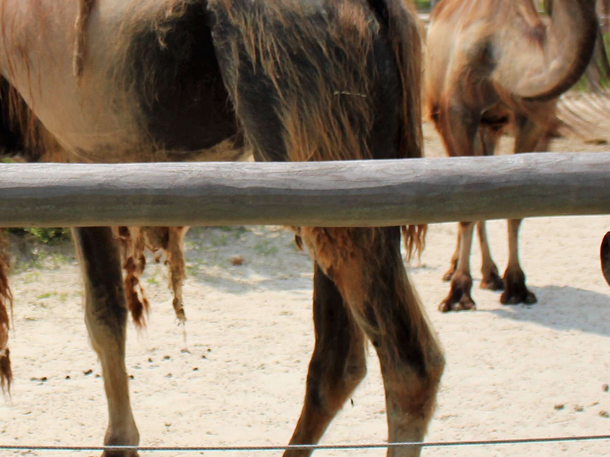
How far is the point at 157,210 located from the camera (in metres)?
2.36

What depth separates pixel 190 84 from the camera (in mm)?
3180

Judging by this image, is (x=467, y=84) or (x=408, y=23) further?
(x=467, y=84)

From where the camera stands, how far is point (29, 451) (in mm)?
4456

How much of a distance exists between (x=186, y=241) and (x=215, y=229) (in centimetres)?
33

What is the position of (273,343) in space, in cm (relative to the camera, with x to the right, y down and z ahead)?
(-17, 60, 567)

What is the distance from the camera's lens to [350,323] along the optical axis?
3.53m

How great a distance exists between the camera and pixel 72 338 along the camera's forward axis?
18.5 feet

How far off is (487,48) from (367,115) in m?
4.00

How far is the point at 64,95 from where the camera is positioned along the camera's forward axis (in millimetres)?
3372

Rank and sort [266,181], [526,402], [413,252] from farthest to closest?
[526,402], [413,252], [266,181]

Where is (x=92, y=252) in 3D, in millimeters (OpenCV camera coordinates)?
(-830, 96, 4141)

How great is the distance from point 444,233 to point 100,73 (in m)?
6.06

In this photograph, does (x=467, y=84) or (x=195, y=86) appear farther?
(x=467, y=84)

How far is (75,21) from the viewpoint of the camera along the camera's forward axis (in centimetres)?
320

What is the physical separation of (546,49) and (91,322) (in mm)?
3479

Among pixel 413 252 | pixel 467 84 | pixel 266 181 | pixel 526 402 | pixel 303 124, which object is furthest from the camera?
pixel 467 84

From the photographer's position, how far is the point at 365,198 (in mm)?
2407

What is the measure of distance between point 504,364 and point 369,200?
323cm

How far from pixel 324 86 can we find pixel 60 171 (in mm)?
909

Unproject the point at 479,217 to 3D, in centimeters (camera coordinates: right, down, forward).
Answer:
(39, -3, 248)

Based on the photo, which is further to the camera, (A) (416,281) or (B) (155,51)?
(A) (416,281)

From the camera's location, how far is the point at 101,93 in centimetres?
326
